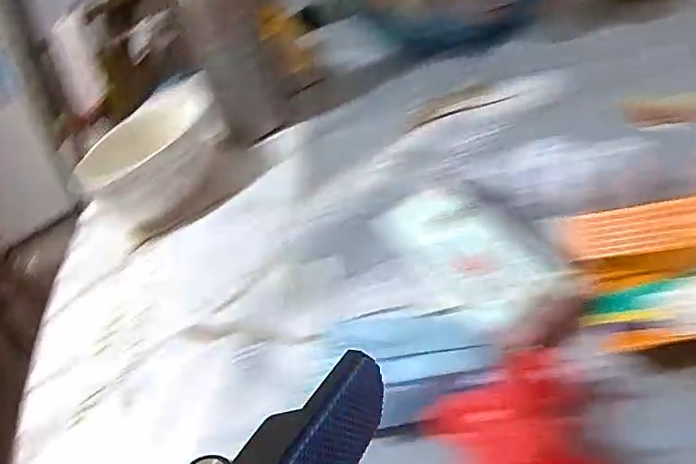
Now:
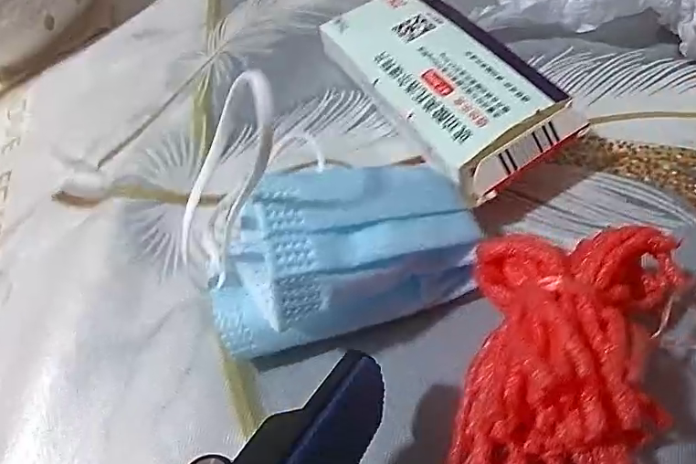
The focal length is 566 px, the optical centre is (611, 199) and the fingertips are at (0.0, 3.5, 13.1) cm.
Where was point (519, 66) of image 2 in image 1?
[531, 245]
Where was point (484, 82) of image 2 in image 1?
[499, 264]
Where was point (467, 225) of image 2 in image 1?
[485, 357]
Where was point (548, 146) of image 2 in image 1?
[551, 307]
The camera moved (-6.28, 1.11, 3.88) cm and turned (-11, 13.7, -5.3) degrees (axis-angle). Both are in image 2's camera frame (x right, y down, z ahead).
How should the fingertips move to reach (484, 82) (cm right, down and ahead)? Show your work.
Match in image 1: (499, 264)
Lens distortion: small
With the camera's turn undone = (499, 264) rotated by (11, -13.7, 5.3) degrees = (348, 137)
Disparity in x = 348 - 484 = -136 px
Pixels from centre = 348 - 611 = -263 px
Depth = (focal length * move right - pixels from centre * move ahead) / disparity = (566 * (-6.28) - (-263) * 3.88) / (-136) = (-3554.48 - (-1020.44)) / (-136) = -2534.04 / (-136) = 18.6 cm
Right of the camera ≈ -4.3 cm
Down from the camera ≈ -4.0 cm
From the fingertips = (right, down, depth) - fingertips = (-4.3, -4.0, 18.6) - (0.0, 3.5, 13.1) = (-4.3, -7.5, 5.5) cm
Is that point where the fingertips would close? no
